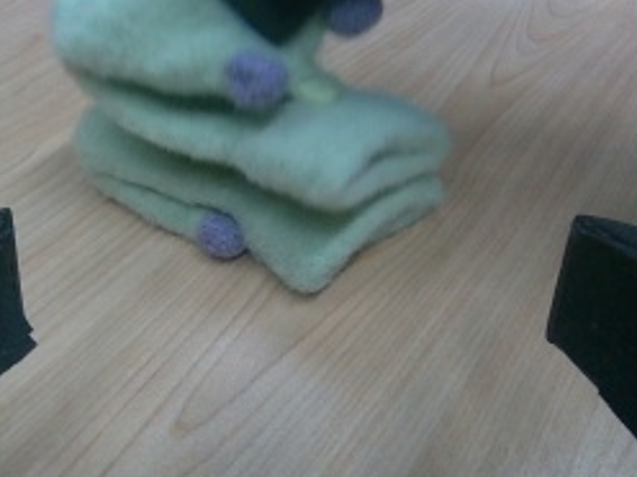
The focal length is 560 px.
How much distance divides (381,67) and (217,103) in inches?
4.99

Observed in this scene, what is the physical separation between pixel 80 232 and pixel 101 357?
52mm

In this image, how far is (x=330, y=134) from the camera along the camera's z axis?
146 millimetres

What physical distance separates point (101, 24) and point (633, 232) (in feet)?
0.419

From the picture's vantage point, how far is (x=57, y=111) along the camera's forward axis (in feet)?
0.756

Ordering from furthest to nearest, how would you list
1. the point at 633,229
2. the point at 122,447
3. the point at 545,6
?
the point at 545,6
the point at 122,447
the point at 633,229

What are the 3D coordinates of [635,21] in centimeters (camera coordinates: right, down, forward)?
(14.9, -10.4, 28.6)

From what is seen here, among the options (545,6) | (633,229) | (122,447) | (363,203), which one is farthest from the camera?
(545,6)

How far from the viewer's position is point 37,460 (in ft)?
0.407

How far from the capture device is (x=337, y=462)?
12.9 cm

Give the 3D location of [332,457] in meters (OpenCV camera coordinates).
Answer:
(0.003, 0.049, 0.129)

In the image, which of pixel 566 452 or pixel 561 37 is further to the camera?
pixel 561 37

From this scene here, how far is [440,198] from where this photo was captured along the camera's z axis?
185 millimetres

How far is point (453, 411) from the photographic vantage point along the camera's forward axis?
13.9 centimetres

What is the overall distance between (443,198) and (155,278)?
0.319 feet

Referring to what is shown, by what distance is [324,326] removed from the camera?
0.507 feet

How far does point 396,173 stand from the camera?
161 mm

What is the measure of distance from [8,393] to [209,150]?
0.272ft

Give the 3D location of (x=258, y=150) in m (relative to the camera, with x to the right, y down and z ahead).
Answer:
(-0.016, -0.023, 0.144)

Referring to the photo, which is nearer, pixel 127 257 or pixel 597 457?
pixel 597 457

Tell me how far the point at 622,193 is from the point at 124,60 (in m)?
0.162

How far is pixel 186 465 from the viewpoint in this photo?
12.6 cm

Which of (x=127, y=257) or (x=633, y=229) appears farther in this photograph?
(x=127, y=257)
